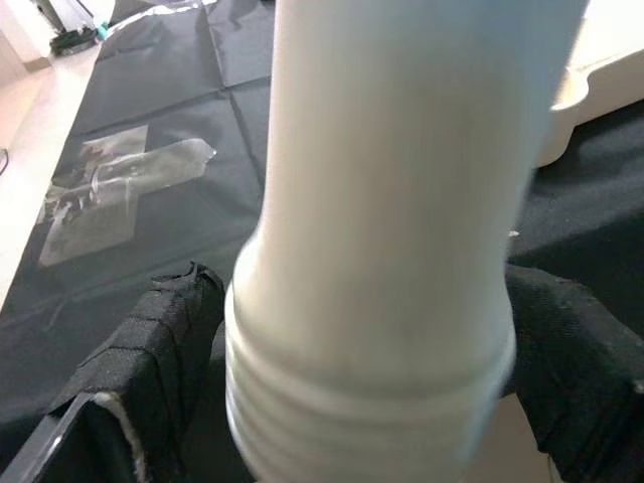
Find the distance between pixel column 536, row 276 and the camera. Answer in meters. 0.084 m.
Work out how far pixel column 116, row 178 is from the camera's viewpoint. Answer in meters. 0.301 m.
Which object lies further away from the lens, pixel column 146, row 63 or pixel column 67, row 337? Pixel column 146, row 63.
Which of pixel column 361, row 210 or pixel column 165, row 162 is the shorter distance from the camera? Pixel column 361, row 210.
